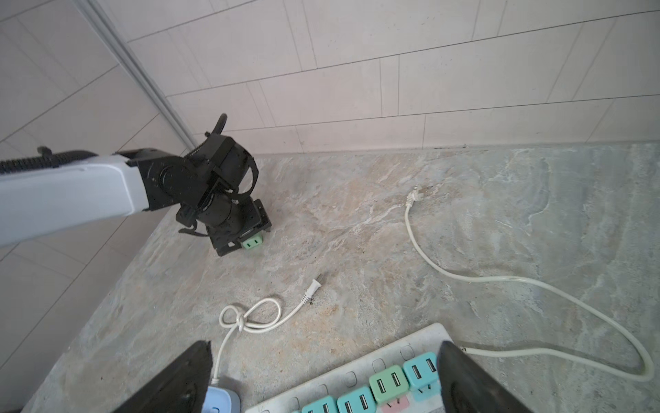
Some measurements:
[request] Along the gripper's pointing direction, would the pale blue rounded power strip lie beyond a 28cm advance? Return a boolean.
[reply] False
[request] Does the pale blue rounded power strip lie left or right of the jaws?
[reply] left
[request] In the eye-in-hand camera, how far vertically is the pale blue rounded power strip from the gripper's approach line in cm?
[reply] 27.8 down
